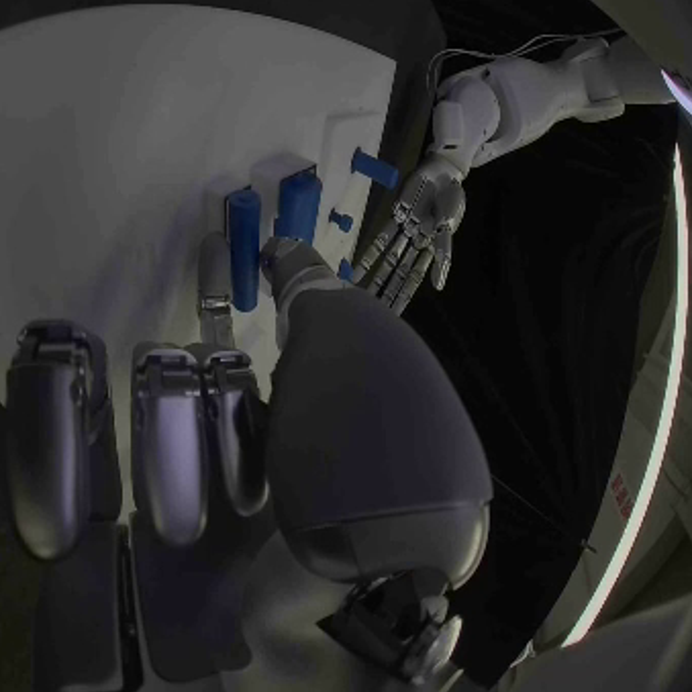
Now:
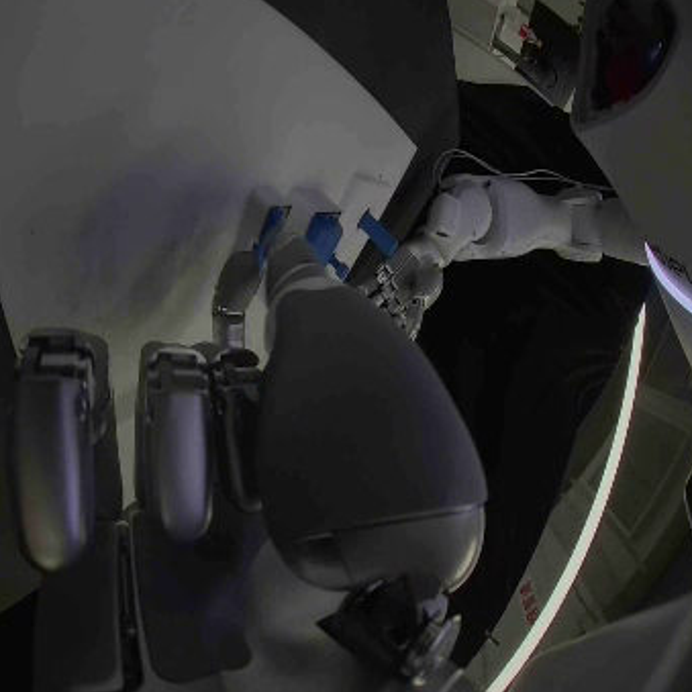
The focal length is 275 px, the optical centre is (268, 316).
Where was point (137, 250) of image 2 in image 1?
[111, 300]
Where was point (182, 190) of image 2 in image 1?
[134, 226]
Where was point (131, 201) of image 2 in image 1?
[85, 261]
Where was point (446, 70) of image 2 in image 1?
out of view
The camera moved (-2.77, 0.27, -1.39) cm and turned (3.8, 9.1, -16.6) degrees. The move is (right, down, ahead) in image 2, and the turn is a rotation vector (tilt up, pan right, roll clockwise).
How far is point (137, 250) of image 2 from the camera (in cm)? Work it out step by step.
Match in image 1: (111, 300)
Lens distortion: too large to triangulate
Depth ~ 12.2 cm
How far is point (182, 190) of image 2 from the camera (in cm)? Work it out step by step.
Match in image 1: (134, 226)
Lens distortion: too large to triangulate
Depth ~ 12.2 cm
